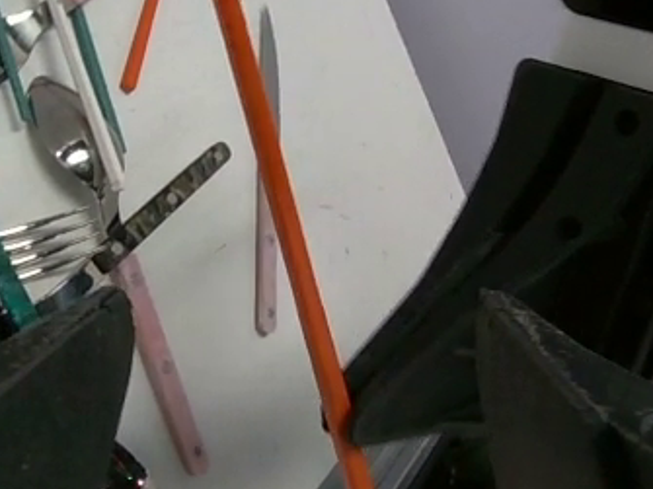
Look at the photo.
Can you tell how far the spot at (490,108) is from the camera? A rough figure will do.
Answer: 76 cm
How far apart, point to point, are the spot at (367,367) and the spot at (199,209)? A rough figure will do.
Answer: 26 cm
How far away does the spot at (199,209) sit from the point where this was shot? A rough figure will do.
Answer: 44 cm
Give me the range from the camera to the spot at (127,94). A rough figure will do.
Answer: 41 cm
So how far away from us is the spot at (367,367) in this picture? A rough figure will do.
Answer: 20 cm
